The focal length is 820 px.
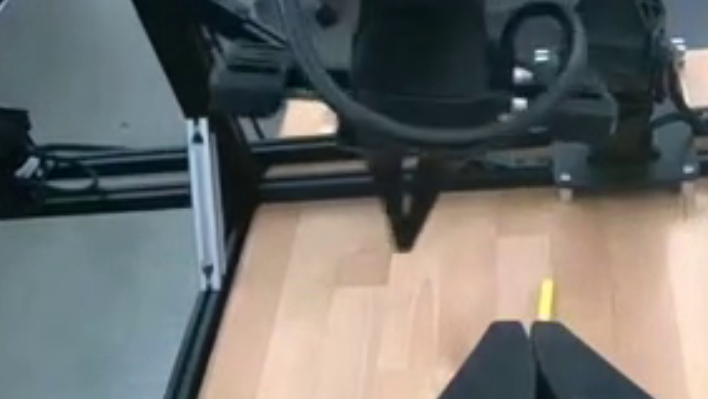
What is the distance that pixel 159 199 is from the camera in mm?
818

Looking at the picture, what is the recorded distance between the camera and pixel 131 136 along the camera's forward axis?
89.61 inches

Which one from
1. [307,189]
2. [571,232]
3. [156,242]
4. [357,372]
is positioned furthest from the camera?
[156,242]

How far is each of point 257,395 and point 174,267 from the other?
1358 mm

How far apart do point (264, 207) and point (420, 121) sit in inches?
18.81

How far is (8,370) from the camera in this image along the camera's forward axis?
182.9 centimetres

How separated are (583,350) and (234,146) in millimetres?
687

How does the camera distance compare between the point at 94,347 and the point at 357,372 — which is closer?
the point at 357,372

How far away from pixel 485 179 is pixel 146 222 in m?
1.507

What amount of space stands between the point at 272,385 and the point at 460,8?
40.0 cm

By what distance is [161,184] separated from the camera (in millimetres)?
833

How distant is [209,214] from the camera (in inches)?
28.76

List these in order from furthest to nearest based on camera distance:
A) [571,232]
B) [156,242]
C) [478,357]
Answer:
[156,242], [571,232], [478,357]

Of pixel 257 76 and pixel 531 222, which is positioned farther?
pixel 531 222

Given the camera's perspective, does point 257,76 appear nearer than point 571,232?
Yes

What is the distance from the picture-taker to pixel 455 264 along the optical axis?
2.254 ft

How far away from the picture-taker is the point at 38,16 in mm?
2913

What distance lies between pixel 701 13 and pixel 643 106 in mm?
1766

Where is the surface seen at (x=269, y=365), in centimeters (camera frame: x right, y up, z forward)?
(-6.6, -13.3, 65.4)

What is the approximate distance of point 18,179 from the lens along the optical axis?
32.82 inches

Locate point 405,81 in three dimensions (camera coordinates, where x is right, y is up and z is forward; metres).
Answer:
(0.022, 0.047, 0.329)

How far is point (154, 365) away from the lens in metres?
1.746

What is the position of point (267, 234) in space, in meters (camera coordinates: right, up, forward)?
(-0.078, -0.033, 0.764)
